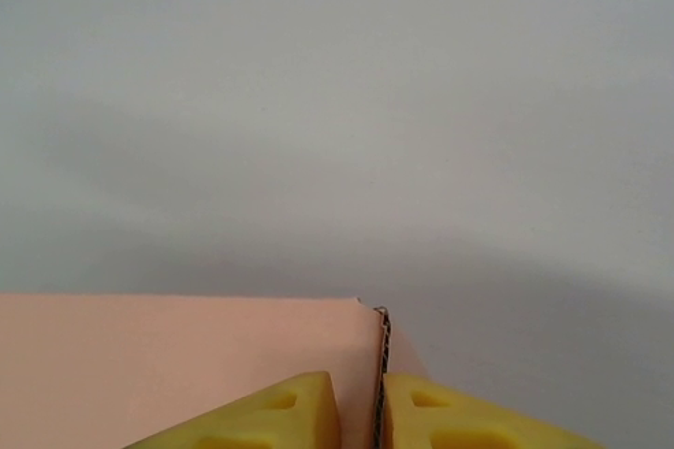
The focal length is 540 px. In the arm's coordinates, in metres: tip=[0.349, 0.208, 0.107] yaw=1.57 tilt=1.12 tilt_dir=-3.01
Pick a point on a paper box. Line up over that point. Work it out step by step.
Paper box: pixel (138, 371)
Going straight down, the gripper lands at: (351, 401)
Gap right in the image ≈ -0.048 m
Gap up in the image ≈ 0.011 m
Image right, in the arm's axes = (cos(yaw), sin(yaw)) = (cos(1.57), sin(1.57)) = (0.001, 1.000)
Image up, in the arm's axes = (-sin(yaw), cos(yaw)) = (-1.000, 0.001)
Move = gap right · image right + gap up · image up = -0.048 · (0.001, 1.000) + 0.011 · (-1.000, 0.001) = (-0.011, -0.048) m
Goal = tip + move = (0.349, 0.208) + (-0.011, -0.048) = (0.338, 0.160) m
Distance to move = √((-0.011)² + (-0.048)²) = 0.049 m
Already lined up (within 0.02 m)? 0.049 ≥ 0.02, so no
